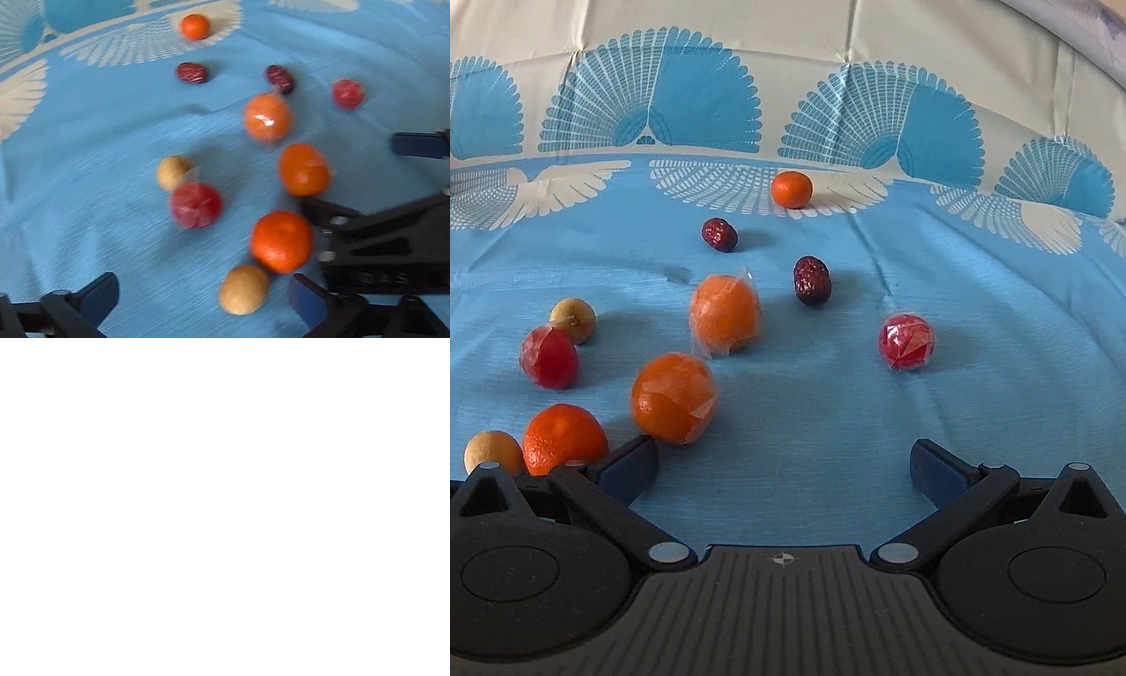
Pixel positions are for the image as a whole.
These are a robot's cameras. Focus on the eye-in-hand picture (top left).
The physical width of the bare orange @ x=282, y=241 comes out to 4 cm.
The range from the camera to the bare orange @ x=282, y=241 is 15 cm.
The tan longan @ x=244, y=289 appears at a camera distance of 14 cm.
